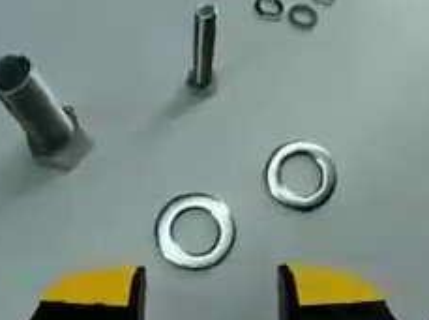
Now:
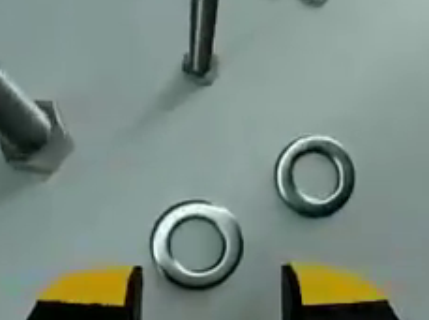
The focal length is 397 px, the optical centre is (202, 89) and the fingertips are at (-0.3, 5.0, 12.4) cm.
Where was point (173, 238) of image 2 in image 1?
[175, 226]
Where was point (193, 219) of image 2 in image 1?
[193, 210]
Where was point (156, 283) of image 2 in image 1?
[159, 266]
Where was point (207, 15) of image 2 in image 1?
[207, 36]
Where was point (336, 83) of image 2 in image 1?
[323, 97]
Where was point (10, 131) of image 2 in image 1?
[40, 127]
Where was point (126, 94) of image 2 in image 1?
[137, 103]
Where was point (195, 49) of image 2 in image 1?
[198, 65]
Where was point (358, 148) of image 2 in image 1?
[341, 155]
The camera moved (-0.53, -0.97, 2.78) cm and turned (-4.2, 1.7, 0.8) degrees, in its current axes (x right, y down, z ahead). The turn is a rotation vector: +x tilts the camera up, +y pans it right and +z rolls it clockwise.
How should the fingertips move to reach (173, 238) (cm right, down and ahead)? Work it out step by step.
Same point in image 1: (175, 226)
Lens distortion: small
Without the rotation = (175, 226) rotated by (4.2, -1.7, -0.8) degrees = (166, 195)
Shift in y = 195 - 238 = -43 px
Pixels from centre = 195 - 89 = 106 px
Depth = (focal length * move down - pixels from centre * move ahead) / shift = (397 * (-0.97) - 106 * 2.78) / (-43) = (-385.09 - 294.68) / (-43) = -679.77 / (-43) = 15.8 cm
Right of the camera: about -1.2 cm
Down from the camera: about 6.3 cm
Offset = (right, down, depth) - fingertips = (-1.2, 6.3, 15.8) - (-0.3, 5.0, 12.4) = (-0.9, 1.3, 3.4) cm
Is that point where the fingertips would close? no
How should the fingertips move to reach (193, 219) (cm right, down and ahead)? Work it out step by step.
Same point in image 1: (193, 210)
Lens distortion: small
Without the rotation = (193, 210) rotated by (4.2, -1.7, -0.8) degrees = (183, 179)
Shift in y = 179 - 219 = -40 px
Pixels from centre = 179 - 89 = 90 px
Depth = (focal length * move down - pixels from centre * move ahead) / shift = (397 * (-0.97) - 90 * 2.78) / (-40) = (-385.09 - 250.2) / (-40) = -635.29 / (-40) = 15.9 cm
Right of the camera: about -0.4 cm
Down from the camera: about 5.5 cm
Offset = (right, down, depth) - fingertips = (-0.4, 5.5, 15.9) - (-0.3, 5.0, 12.4) = (-0.1, 0.5, 3.5) cm
Is that point where the fingertips would close? no
